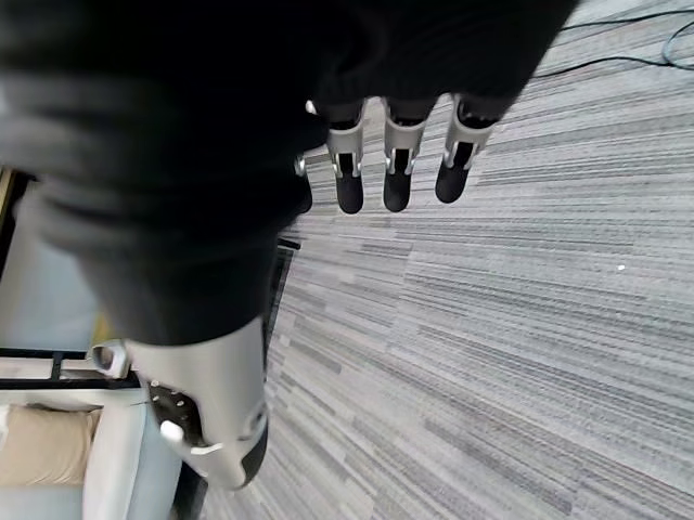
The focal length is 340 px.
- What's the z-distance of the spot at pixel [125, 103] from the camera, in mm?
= 39
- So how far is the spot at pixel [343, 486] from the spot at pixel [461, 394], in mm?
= 421
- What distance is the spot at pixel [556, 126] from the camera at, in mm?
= 656
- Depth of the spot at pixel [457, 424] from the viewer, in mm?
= 679
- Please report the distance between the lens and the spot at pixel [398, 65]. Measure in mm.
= 63
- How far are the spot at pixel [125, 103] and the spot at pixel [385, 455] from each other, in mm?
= 885
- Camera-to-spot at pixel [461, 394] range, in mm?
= 684
